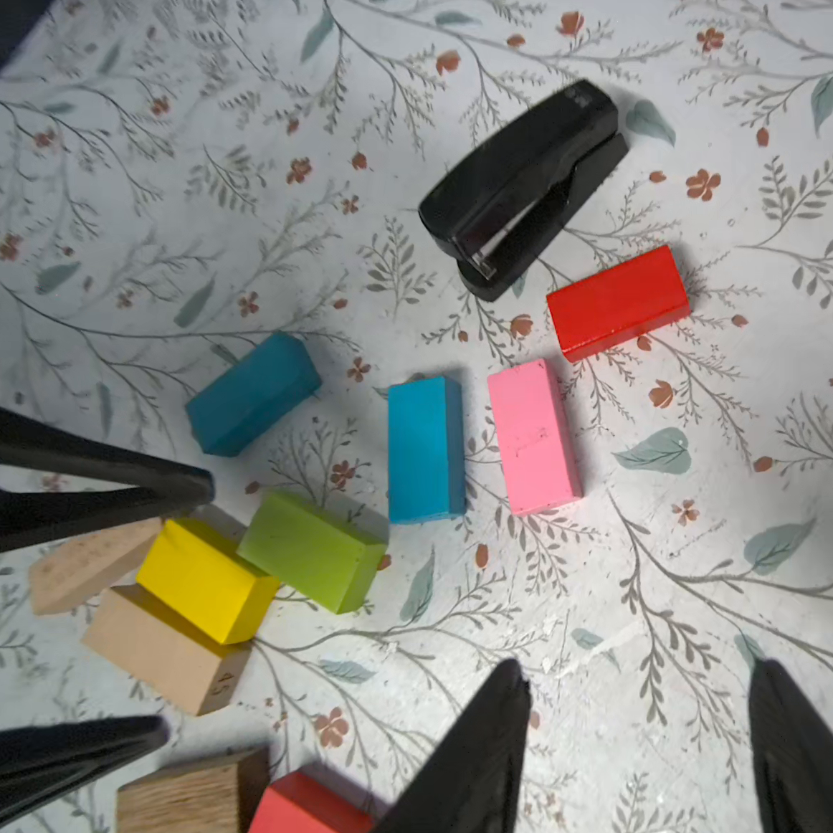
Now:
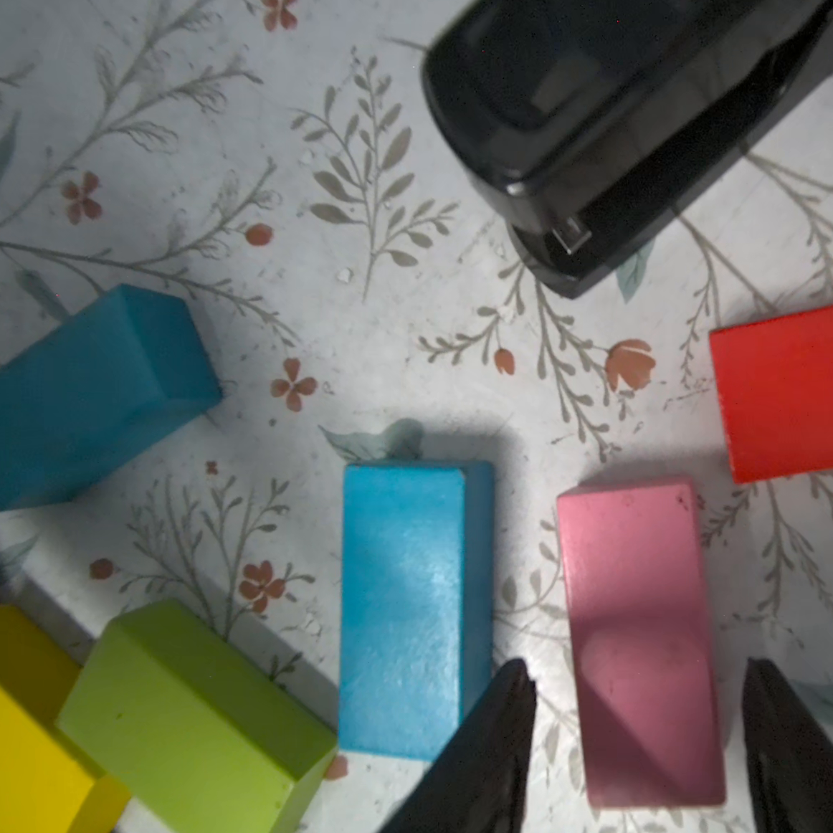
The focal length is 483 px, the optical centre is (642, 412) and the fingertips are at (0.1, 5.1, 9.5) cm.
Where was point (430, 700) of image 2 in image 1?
[435, 492]
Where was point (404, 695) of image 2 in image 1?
[422, 491]
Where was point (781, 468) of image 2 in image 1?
[581, 343]
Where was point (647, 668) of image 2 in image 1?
[533, 441]
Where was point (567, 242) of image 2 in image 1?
[485, 274]
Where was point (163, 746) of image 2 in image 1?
[296, 547]
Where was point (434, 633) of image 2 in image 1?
[435, 458]
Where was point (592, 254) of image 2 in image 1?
[497, 277]
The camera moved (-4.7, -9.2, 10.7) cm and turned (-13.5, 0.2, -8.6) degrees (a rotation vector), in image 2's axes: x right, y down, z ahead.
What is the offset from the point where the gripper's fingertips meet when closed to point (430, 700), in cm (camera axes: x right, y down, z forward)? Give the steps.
Match in image 1: (435, 492)
Lens distortion: small
Without the rotation = (435, 492) rotated by (13.5, -0.2, 8.6) degrees = (433, 346)
Parallax in y = 346 - 700 = -354 px
Pixels from centre = 346 - 412 = -66 px
Depth = (focal length × move down - pixels from centre × move ahead) / parallax = (483 × (-9.2) - (-66) × 10.7) / (-354) = (-4443.6 - (-706.2)) / (-354) = -3737.4 / (-354) = 10.6 cm
Right of the camera ≈ -4.6 cm
Down from the camera ≈ 5.9 cm
Offset = (right, down, depth) - fingertips = (-4.6, 5.9, 10.6) - (0.1, 5.1, 9.5) = (-4.7, 0.8, 1.1) cm
Between the fingers? maybe
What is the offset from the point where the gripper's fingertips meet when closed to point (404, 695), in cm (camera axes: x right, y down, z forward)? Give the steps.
Match in image 1: (422, 491)
Lens distortion: small
Without the rotation = (422, 491) rotated by (13.5, -0.2, 8.6) degrees = (420, 343)
Parallax in y = 343 - 695 = -352 px
Pixels from centre = 343 - 412 = -69 px
Depth = (focal length × move down - pixels from centre × move ahead) / parallax = (483 × (-9.2) - (-69) × 10.7) / (-352) = (-4443.6 - (-738.3)) / (-352) = -3705.3 / (-352) = 10.5 cm
Right of the camera ≈ -5.2 cm
Down from the camera ≈ 5.8 cm
Offset = (right, down, depth) - fingertips = (-5.2, 5.8, 10.5) - (0.1, 5.1, 9.5) = (-5.3, 0.7, 1.0) cm
Between the fingers? no
